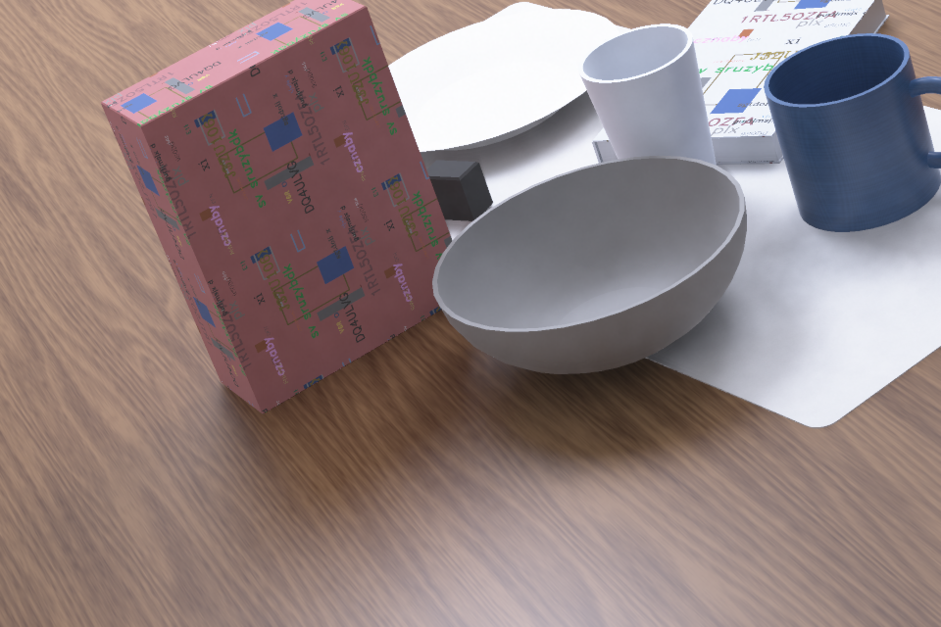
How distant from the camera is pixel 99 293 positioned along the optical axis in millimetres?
1777

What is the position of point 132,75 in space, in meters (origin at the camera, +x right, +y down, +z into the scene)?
(-0.279, -0.197, 2.111)

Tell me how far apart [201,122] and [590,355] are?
267 millimetres

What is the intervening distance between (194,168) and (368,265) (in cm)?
13.6

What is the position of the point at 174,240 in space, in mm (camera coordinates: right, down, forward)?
(-177, -44, 1526)

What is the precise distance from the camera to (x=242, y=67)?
4.885ft

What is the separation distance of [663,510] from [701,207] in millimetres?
257

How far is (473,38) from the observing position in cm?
190.4

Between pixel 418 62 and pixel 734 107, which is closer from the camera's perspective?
pixel 734 107

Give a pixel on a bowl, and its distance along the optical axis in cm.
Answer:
(595, 264), 156.0 cm

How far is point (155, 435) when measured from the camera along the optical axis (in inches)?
62.14

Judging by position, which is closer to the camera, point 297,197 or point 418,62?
point 297,197

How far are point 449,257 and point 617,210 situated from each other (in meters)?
0.11

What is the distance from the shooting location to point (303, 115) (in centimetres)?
151.1

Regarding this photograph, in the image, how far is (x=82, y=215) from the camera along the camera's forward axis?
6.236 ft

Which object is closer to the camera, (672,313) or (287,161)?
(672,313)

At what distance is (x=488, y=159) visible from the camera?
1.76 m

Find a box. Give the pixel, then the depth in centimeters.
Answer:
[286,196], 152.2 centimeters

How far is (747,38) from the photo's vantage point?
174.7 centimetres
